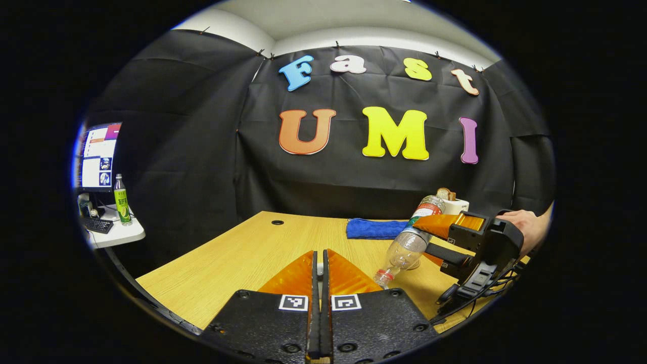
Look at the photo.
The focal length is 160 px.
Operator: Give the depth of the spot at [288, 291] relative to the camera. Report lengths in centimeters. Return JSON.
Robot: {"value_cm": 7.2}
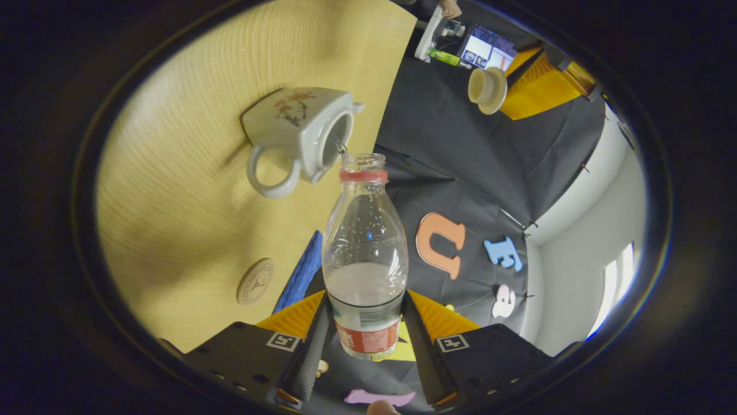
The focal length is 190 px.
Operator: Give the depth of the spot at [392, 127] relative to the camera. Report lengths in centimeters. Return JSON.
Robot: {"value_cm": 97.3}
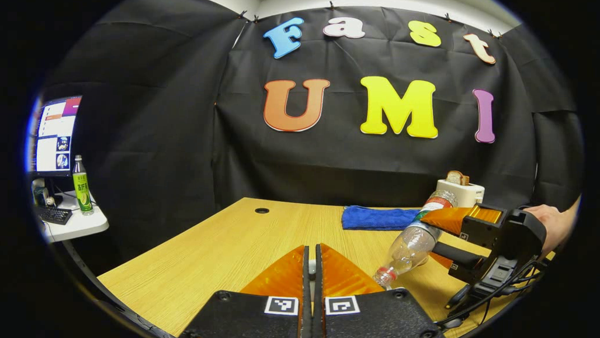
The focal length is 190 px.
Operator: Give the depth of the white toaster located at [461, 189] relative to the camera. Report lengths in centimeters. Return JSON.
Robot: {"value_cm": 44.1}
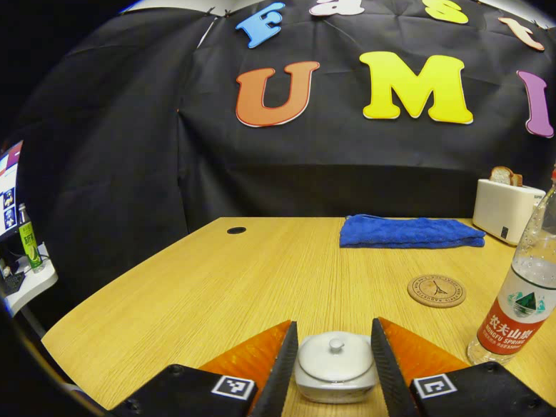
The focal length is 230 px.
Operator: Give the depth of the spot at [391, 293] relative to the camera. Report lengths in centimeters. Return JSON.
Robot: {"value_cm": 26.0}
